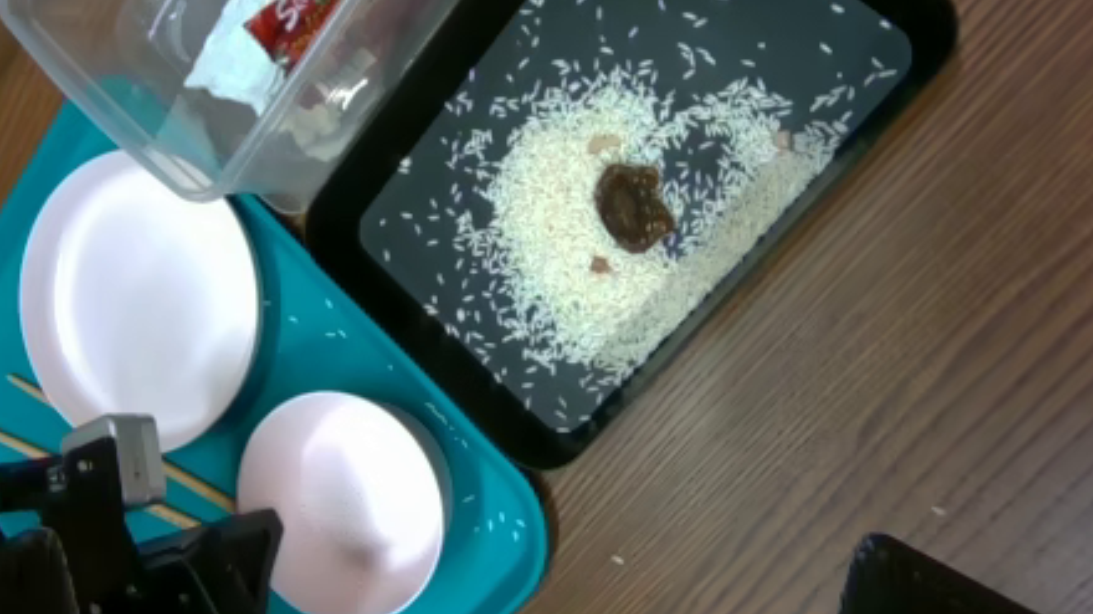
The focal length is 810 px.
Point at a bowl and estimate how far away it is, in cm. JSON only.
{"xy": [341, 468], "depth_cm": 45.6}
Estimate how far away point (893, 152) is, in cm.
35.7
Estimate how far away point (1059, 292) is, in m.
0.34
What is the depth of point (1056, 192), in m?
0.34
